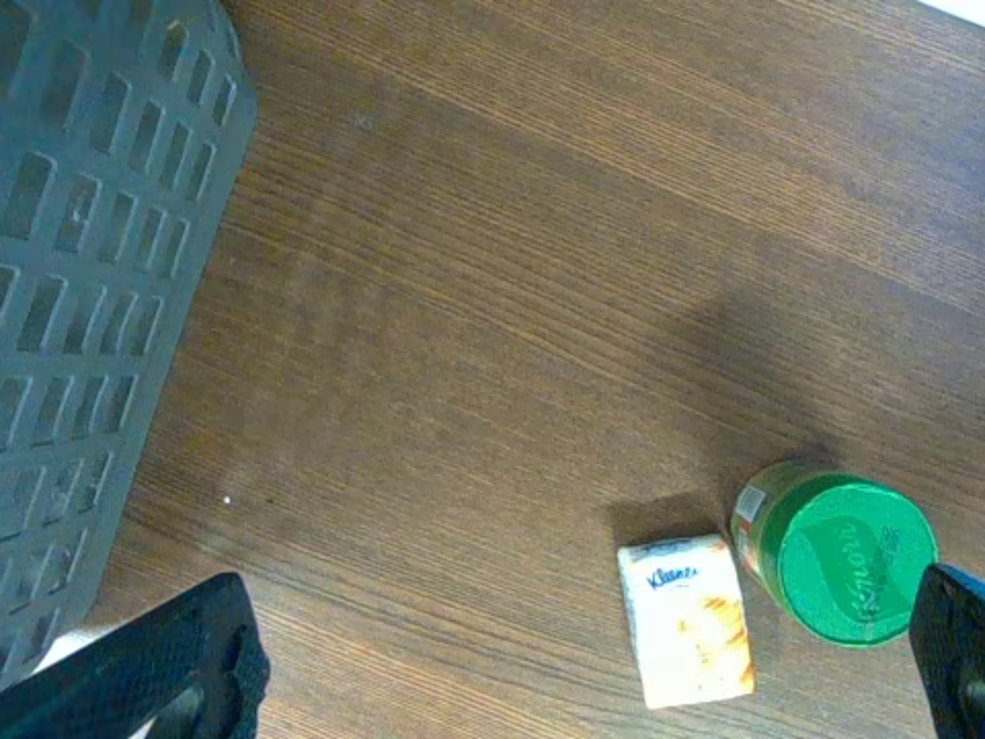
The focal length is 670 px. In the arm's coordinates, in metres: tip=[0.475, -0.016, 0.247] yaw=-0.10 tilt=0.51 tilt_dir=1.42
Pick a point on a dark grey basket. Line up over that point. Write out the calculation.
Dark grey basket: pixel (91, 91)
Going straight down, the gripper lands at: (572, 463)
Gap right in the image ≈ -0.160 m
Gap up in the image ≈ 0.132 m
Image right, in the arm's axes = (cos(yaw), sin(yaw)) = (cos(-0.10), sin(-0.10)) = (0.995, -0.100)
Image up, in the arm's axes = (-sin(yaw), cos(yaw)) = (0.100, 0.995)
Move = gap right × image right + gap up × image up = -0.160 × (0.995, -0.100) + 0.132 × (0.100, 0.995) = (-0.146, 0.147) m
Goal = tip + move = (0.475, -0.016) + (-0.146, 0.147) = (0.329, 0.131) m
Distance to move = √((-0.146)² + 0.147²) = 0.207 m
Lined up already (within 0.02 m)? 0.207 ≥ 0.02, so no
